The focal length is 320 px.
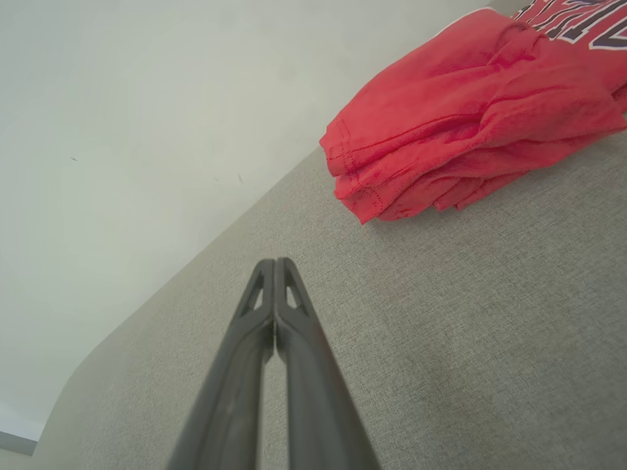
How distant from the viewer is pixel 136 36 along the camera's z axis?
1.642 feet

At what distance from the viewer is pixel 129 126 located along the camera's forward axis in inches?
21.96

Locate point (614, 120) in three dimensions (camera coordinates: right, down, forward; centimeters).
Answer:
(17.9, -6.8, 20.2)

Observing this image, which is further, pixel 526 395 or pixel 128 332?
pixel 128 332

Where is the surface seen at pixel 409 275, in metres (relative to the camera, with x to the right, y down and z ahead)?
(0.069, 0.029, 0.237)

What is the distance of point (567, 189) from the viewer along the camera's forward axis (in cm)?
21.0

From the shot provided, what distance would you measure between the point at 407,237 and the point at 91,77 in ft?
1.89

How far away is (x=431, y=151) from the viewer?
8.30 inches

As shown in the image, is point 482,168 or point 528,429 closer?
point 528,429

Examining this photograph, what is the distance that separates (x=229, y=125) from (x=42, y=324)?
26.86 inches

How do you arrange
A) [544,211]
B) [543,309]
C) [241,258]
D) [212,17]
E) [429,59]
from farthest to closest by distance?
1. [212,17]
2. [241,258]
3. [429,59]
4. [544,211]
5. [543,309]

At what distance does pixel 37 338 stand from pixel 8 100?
1.886 feet

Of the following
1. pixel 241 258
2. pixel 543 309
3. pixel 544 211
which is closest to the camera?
pixel 543 309

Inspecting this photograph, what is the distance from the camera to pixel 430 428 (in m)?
0.17

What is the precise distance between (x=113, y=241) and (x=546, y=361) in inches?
29.07

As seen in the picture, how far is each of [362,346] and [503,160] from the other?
0.15m

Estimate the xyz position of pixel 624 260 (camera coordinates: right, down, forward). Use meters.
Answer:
(0.156, 0.013, 0.167)

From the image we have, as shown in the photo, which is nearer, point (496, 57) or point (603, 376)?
point (603, 376)

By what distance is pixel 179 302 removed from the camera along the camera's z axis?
46.7cm

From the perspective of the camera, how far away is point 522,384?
0.16 meters

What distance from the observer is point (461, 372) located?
0.580 ft

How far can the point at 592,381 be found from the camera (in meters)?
0.14

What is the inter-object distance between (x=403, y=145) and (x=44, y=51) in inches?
23.56
